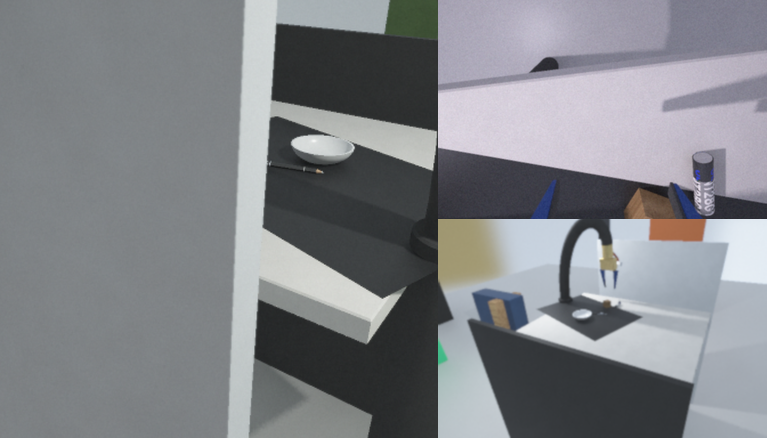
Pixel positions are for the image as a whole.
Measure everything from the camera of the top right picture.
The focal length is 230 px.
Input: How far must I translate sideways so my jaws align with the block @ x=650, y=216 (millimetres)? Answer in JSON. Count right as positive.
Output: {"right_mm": 39}
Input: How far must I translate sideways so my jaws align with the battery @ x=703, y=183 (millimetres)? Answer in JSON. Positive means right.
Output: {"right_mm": 90}
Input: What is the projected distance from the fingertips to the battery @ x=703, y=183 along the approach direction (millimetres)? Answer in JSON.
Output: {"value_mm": 60}
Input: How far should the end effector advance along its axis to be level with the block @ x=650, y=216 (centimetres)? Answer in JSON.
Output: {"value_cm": 4}
